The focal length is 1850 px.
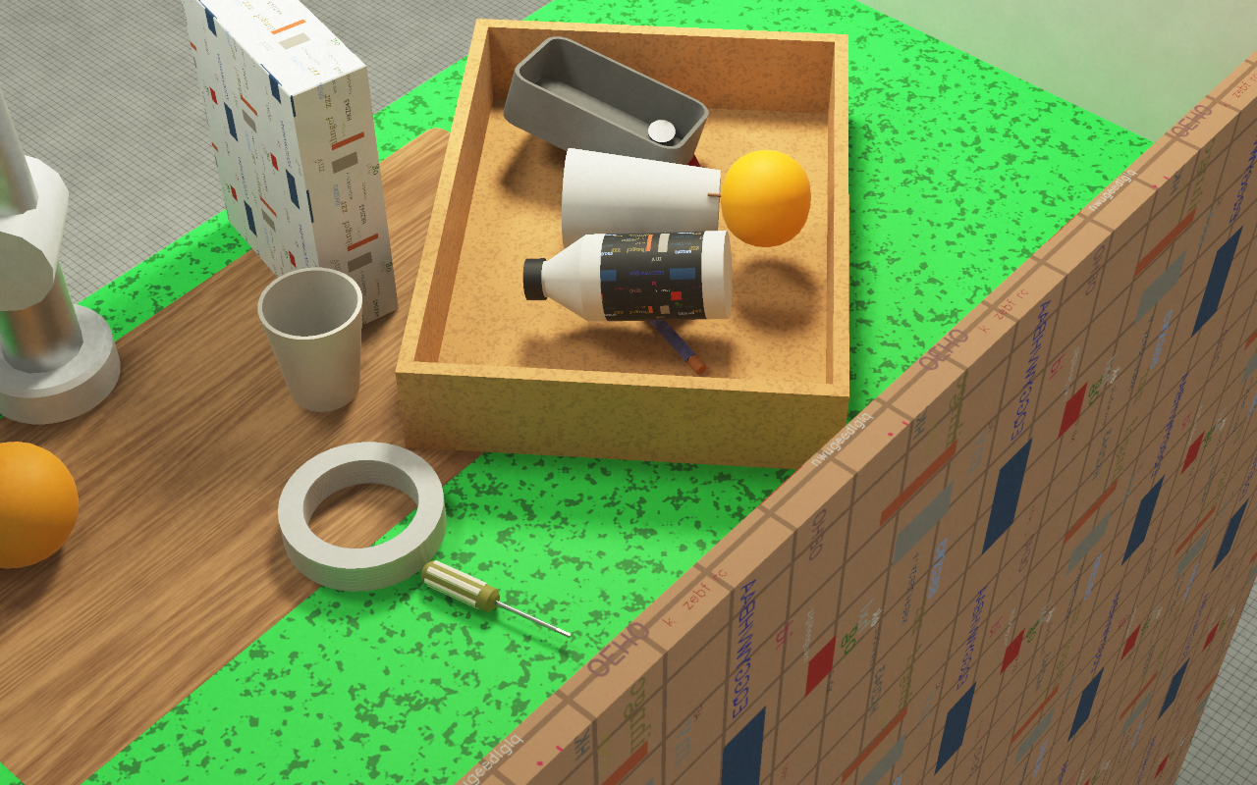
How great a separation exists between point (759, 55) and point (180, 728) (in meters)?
0.710

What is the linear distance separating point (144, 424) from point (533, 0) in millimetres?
1942

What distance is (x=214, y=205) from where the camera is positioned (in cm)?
275.0

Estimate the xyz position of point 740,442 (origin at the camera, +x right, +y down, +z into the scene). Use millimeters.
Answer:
(76, 33, 1250)

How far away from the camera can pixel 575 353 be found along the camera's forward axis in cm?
133.9

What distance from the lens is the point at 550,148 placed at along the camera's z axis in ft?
4.919

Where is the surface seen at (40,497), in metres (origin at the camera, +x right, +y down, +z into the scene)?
(-0.371, 0.067, 1.168)

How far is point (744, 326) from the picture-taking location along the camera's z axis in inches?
53.44

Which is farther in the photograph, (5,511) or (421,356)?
(421,356)

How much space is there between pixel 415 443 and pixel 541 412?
9.7 centimetres

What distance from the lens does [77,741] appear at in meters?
1.119

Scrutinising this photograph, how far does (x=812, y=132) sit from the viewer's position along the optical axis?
1.512 meters

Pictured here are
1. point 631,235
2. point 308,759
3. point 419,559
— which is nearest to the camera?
point 308,759

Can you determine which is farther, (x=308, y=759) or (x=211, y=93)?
(x=211, y=93)

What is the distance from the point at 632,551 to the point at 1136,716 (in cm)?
62.0

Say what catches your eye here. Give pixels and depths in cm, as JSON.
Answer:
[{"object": "bottle", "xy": [638, 277], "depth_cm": 128.3}, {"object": "cup", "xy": [318, 358], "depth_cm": 125.5}]

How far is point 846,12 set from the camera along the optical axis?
1.633m

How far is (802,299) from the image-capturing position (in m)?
1.376
